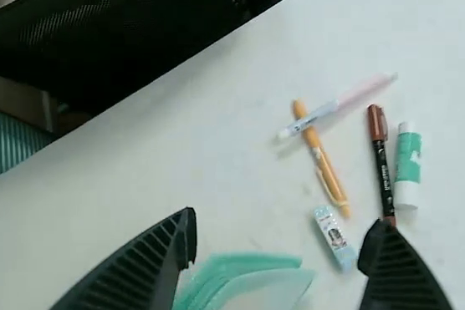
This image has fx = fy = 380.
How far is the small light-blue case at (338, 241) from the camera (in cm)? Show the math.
True size ~ 6.0 cm
Edges: (320, 206), (350, 265)
Apparent size = sqrt((350 - 320)**2 + (265 - 206)**2) = 66 px
Distance from the camera = focal length * true size / apparent size = 380 * 6.0 / 66 = 34.5 cm
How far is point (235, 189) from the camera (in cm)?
41.2
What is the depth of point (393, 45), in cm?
41.1
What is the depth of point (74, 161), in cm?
51.8
